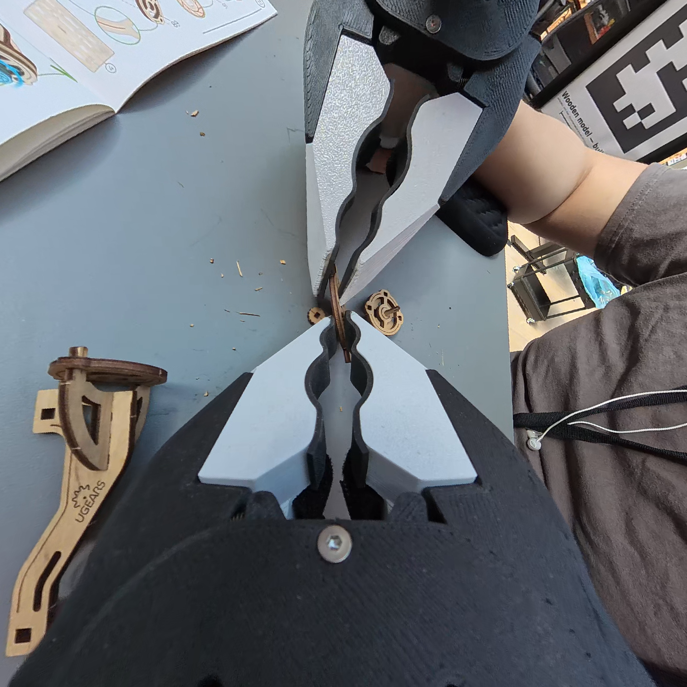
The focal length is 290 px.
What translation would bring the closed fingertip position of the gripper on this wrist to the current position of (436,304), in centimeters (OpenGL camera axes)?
(7.6, 1.7, -8.0)

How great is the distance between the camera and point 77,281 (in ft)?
0.335

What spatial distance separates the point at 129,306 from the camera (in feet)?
0.360

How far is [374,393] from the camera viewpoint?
87 millimetres

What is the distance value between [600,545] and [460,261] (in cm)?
27.8

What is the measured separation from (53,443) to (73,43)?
0.151 m

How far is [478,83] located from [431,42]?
0.082 feet

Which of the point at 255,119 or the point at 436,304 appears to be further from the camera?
the point at 436,304

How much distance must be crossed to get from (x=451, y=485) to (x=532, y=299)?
2.375 meters

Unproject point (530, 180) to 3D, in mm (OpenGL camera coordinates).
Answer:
(184, 160, -283)

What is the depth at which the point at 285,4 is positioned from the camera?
19.9cm

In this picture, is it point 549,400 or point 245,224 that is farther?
point 549,400

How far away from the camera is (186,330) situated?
120 millimetres

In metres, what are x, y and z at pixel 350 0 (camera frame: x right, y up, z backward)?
(0.003, 0.132, -0.111)

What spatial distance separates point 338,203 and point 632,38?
29.33 inches

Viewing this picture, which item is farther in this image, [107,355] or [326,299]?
[326,299]

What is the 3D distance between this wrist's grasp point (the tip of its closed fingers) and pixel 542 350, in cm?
32.4

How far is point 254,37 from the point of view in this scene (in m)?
0.176

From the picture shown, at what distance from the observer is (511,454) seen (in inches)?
2.72

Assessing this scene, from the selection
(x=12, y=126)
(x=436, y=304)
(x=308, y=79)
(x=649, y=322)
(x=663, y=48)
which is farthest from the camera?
(x=663, y=48)

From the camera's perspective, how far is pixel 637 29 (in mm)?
470

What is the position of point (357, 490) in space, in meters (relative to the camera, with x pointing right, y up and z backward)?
(0.007, -0.077, -0.152)

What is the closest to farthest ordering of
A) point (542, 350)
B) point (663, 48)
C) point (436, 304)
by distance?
point (436, 304), point (542, 350), point (663, 48)

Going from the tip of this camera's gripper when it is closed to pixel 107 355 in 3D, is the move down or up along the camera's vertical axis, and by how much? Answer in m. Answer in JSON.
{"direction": "down", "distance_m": 0.019}

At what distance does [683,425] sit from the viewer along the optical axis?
0.244m

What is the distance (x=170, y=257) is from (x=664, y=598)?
406 millimetres

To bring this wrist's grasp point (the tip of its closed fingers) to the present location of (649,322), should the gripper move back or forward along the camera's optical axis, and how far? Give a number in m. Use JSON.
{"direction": "forward", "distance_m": 0.132}
